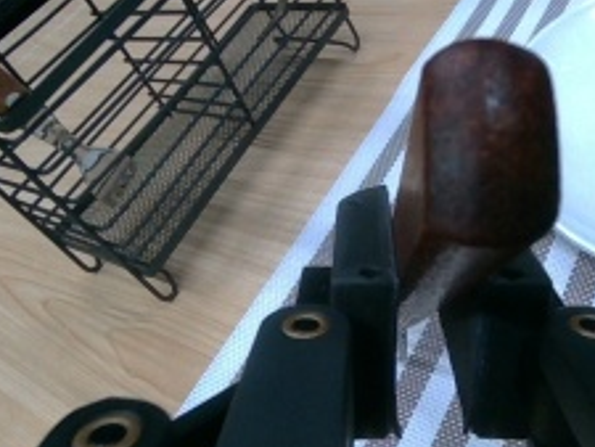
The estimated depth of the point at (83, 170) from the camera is 25.7 centimetres.
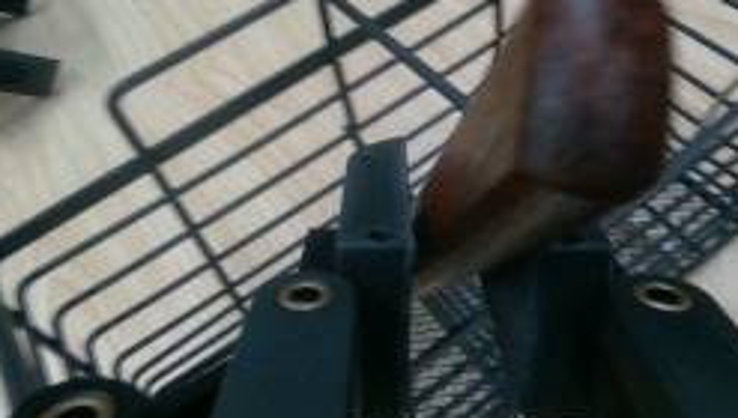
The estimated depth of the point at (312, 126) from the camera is 33.0 centimetres.
